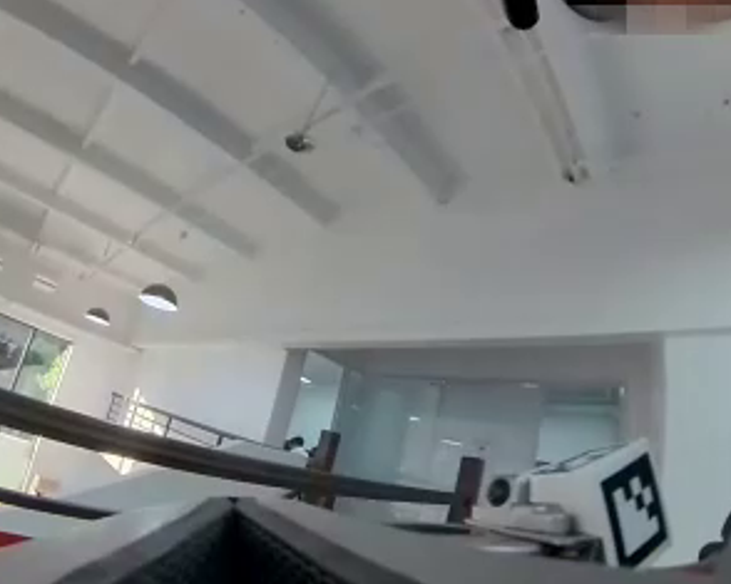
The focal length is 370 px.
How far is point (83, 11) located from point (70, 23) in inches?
8.32

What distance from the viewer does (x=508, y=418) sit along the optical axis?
463.1cm

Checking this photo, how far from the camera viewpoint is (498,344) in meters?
3.115

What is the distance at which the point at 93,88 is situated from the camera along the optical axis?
290.0 centimetres

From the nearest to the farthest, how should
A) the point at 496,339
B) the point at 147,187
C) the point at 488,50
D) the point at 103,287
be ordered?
the point at 488,50
the point at 496,339
the point at 147,187
the point at 103,287

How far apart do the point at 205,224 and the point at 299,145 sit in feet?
9.926

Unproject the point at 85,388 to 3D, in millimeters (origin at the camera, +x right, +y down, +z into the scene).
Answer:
(-5057, 1844, 5471)

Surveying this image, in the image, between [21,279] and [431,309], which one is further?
[21,279]

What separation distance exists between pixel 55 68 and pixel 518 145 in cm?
443.8

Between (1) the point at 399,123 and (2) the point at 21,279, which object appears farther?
(2) the point at 21,279

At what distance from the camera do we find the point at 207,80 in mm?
2993

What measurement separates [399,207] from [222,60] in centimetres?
234.5

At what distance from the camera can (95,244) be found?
5.476 meters

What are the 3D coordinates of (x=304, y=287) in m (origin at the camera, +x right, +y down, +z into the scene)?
(-0.726, -0.063, 4.576)

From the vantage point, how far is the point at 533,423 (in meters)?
4.447

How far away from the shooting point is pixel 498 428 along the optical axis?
182.10 inches

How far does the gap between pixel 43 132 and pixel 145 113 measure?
1.485 meters

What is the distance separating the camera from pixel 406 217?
4125 millimetres

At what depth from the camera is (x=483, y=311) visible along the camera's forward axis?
320.1 centimetres

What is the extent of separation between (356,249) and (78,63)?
3.549 m

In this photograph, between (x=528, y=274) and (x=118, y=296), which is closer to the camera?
(x=528, y=274)

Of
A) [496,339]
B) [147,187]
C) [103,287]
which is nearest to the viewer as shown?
[496,339]

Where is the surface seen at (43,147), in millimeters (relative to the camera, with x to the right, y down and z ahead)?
(-3984, -2024, 3494)
